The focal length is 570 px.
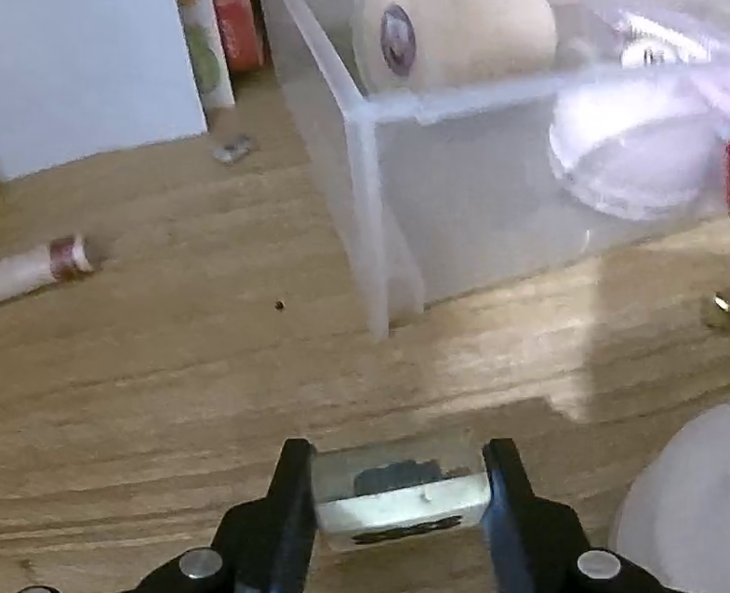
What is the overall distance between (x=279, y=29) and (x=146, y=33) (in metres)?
0.06

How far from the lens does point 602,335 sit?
0.533 ft

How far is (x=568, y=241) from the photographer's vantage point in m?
0.17

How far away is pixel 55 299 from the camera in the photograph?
0.19 metres

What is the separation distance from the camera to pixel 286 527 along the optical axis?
0.09m

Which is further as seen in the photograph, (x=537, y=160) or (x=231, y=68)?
(x=231, y=68)

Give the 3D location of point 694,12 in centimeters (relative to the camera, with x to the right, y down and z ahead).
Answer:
(19.5, -17.5, 27.3)

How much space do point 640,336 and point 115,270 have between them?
0.596 feet

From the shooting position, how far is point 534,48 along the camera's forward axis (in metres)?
0.21

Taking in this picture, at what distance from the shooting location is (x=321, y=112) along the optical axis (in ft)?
0.54

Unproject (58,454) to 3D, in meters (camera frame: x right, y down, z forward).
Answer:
(-0.094, 0.047, 0.151)

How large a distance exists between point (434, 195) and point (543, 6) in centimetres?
13.1

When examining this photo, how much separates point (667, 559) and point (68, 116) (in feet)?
0.91

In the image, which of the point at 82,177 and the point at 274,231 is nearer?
the point at 274,231

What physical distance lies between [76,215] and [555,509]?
21.8 centimetres

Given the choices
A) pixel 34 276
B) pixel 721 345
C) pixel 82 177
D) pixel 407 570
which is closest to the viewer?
pixel 407 570

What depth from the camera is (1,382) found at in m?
0.17

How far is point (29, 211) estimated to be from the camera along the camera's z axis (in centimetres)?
23.0

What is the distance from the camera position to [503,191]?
141 millimetres

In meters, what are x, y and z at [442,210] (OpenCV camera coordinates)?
(0.019, -0.021, 0.139)

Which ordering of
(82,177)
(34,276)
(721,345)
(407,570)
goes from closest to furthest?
(407,570), (721,345), (34,276), (82,177)

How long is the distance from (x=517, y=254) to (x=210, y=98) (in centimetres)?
17.2

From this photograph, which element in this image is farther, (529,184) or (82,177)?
(82,177)
